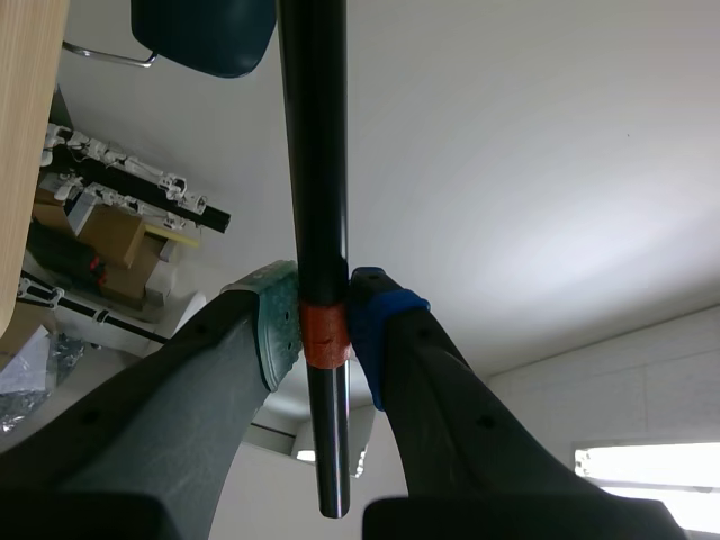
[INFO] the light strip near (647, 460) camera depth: 1.57 m.
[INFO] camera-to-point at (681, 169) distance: 1.18 m.
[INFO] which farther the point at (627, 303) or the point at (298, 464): The point at (298, 464).
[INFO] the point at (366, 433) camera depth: 2.52 m.
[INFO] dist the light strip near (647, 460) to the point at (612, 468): 0.16 m.
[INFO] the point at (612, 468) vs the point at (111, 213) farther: The point at (111, 213).
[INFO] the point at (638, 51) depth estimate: 0.96 m.
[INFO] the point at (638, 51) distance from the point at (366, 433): 2.20 m.
